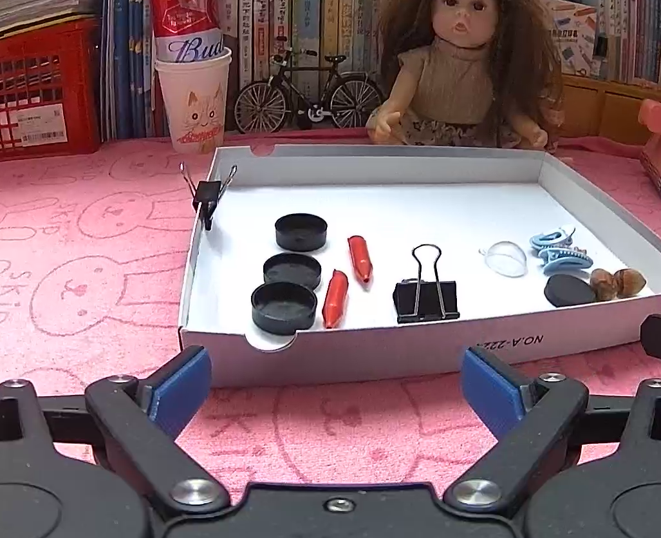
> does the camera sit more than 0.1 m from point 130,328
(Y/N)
Y
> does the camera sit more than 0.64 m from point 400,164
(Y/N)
N
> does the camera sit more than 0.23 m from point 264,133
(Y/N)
Y
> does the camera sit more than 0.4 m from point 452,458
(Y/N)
N
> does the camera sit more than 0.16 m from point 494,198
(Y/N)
Y
